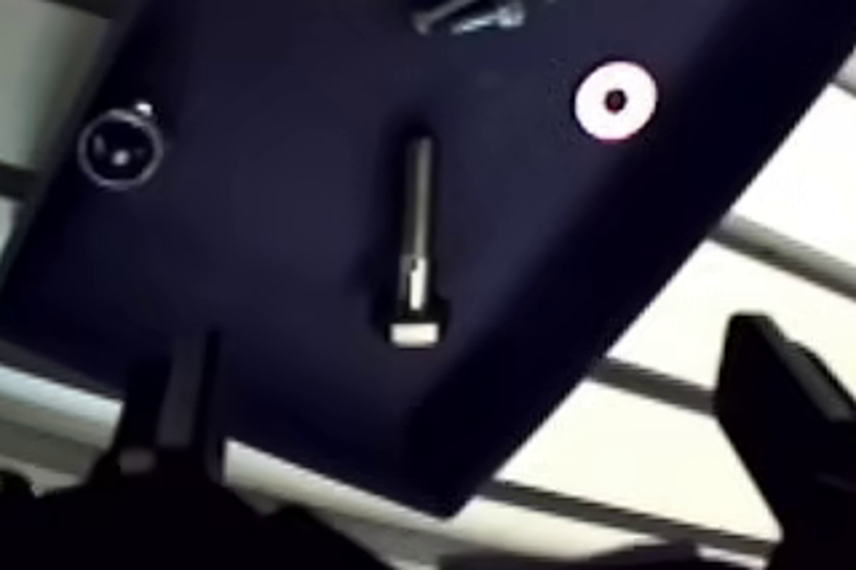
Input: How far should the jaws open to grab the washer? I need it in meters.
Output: 0.019
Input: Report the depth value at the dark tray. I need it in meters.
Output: 0.216
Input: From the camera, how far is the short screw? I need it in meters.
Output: 0.197
